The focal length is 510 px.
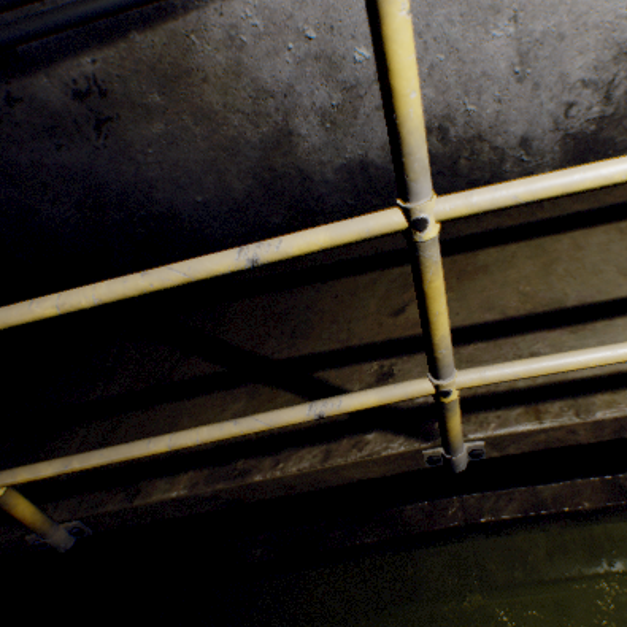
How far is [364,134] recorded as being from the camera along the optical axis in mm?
2253

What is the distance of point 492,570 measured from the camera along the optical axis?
6.09 ft

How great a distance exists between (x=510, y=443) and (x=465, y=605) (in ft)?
3.15

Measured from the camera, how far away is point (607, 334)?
1506 mm

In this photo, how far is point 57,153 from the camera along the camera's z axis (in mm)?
2267

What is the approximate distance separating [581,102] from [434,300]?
1654 mm

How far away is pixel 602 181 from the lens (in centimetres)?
86

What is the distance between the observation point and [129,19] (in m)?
1.99

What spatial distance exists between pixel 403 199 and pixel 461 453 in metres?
0.78

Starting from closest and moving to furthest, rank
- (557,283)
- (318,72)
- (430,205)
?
1. (430,205)
2. (557,283)
3. (318,72)

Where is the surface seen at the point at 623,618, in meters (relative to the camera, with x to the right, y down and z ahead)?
(1.15, 1.13, 1.71)

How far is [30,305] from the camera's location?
3.38ft

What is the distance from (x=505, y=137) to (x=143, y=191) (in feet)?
5.32

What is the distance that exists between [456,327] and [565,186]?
0.89 metres

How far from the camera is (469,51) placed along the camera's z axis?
6.70ft

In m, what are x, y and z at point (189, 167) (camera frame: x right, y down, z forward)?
(-0.53, -0.63, 2.33)

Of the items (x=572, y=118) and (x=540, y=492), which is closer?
(x=540, y=492)

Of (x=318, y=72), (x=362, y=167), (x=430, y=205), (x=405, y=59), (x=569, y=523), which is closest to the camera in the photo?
(x=405, y=59)

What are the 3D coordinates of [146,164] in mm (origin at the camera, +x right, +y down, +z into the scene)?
(-710, -633, 2321)

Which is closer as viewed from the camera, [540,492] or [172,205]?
[540,492]

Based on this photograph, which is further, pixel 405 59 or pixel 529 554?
pixel 529 554

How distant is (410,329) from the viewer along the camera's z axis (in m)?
1.77

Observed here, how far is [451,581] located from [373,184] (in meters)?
1.74
